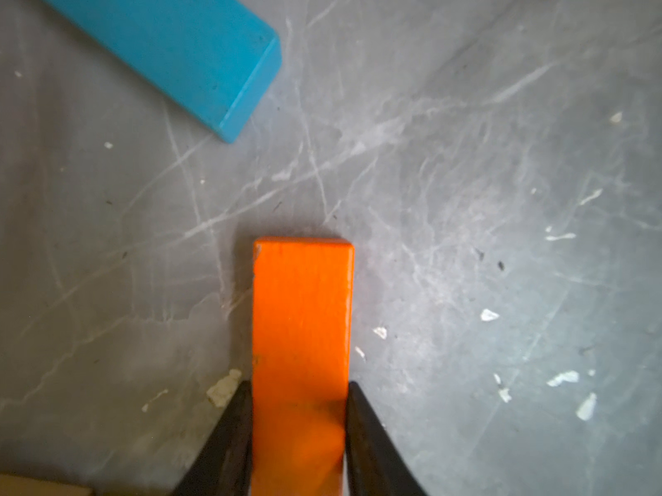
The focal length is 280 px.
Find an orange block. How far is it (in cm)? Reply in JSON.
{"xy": [301, 269], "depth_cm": 7.8}
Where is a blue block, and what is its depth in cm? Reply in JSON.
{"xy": [199, 47], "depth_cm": 7.4}
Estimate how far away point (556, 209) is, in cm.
9.1
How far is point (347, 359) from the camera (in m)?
0.081
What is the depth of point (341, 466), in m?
0.083
